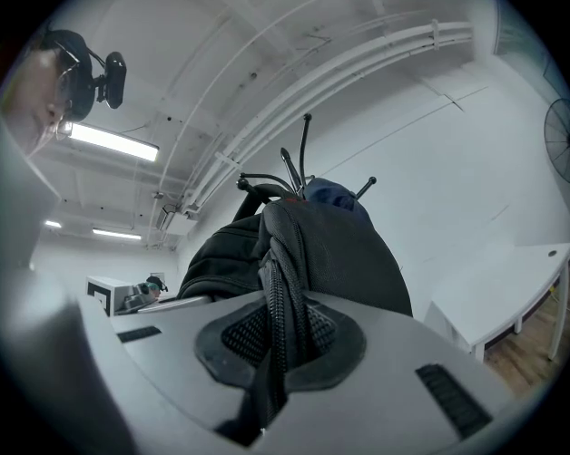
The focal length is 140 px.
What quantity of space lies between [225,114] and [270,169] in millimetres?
1183

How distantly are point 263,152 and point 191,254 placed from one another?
293.8 cm

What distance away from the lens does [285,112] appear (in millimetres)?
1136

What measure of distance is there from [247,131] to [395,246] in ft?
5.634

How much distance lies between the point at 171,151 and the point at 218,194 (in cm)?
128.8

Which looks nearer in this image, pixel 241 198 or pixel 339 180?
pixel 339 180

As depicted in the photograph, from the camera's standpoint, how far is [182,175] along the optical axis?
2285 mm

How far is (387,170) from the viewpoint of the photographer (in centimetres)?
96.2

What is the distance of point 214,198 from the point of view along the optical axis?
2.594 metres

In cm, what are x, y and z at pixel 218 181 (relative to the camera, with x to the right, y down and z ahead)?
(-93.9, -64.2, 176.8)

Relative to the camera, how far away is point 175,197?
91.21 inches

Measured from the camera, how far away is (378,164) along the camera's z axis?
100.6 cm

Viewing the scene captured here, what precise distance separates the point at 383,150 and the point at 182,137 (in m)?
2.740

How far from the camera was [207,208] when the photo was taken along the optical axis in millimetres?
2752

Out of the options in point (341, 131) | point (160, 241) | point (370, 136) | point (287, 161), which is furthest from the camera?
point (160, 241)

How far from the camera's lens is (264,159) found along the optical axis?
190.6 cm

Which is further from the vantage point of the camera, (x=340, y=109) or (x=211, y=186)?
(x=211, y=186)

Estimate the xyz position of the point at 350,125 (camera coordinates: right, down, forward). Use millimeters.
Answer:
(706, -1101, 1185)

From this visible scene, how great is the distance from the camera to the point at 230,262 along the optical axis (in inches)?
6.65

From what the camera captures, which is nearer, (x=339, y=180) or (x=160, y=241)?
(x=339, y=180)

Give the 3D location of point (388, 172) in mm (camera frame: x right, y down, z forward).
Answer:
(885, -467, 953)

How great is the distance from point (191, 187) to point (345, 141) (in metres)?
2.492

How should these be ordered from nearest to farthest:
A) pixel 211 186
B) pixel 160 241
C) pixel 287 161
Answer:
1. pixel 287 161
2. pixel 211 186
3. pixel 160 241
